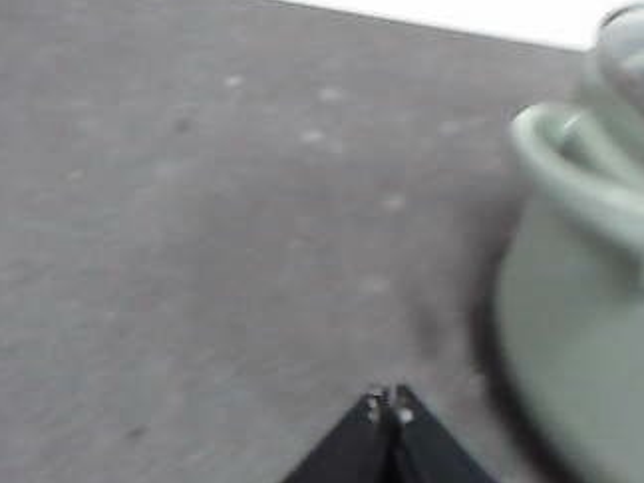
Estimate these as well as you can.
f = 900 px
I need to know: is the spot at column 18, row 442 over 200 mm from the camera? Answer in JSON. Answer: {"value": true}
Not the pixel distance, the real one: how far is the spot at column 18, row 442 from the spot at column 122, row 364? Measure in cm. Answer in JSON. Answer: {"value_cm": 5.1}
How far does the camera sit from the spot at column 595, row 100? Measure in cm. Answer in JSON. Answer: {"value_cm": 29.7}
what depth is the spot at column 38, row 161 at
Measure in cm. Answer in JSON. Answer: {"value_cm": 46.6}
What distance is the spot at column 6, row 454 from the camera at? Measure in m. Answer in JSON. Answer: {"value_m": 0.298}
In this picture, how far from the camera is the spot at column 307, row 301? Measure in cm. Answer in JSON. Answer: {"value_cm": 40.0}
